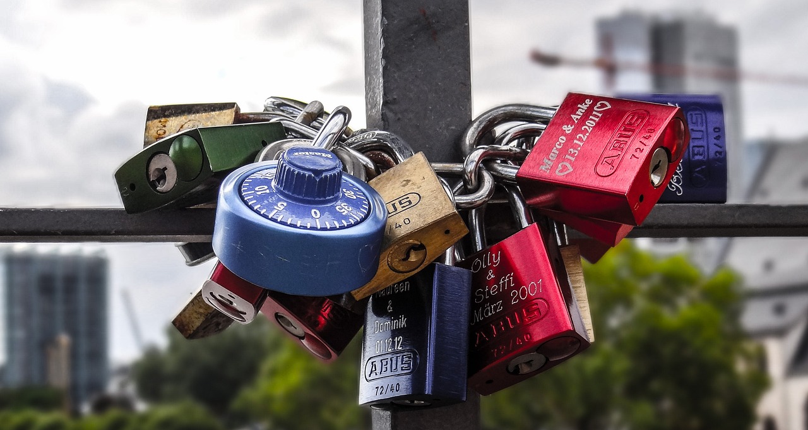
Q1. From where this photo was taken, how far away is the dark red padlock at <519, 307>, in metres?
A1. It's roughly 0.397 m from the lens.

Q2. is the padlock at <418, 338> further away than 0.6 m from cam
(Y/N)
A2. N

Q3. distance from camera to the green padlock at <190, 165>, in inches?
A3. It's 15.8 in away.

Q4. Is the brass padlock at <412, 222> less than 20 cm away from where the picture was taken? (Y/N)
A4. N

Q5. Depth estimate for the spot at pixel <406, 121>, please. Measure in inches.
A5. 16.2 in, roughly.

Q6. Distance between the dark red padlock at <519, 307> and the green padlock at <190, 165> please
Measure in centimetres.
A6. approx 10.9 cm

